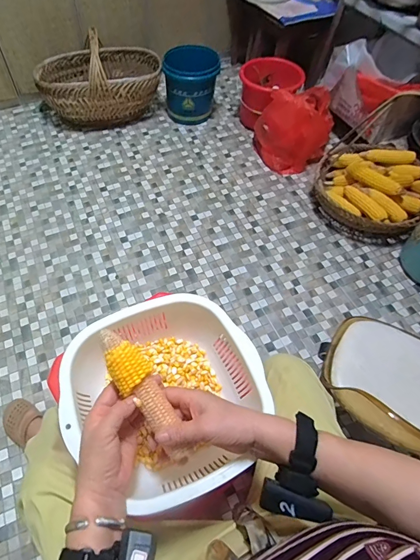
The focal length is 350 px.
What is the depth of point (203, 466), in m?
0.466
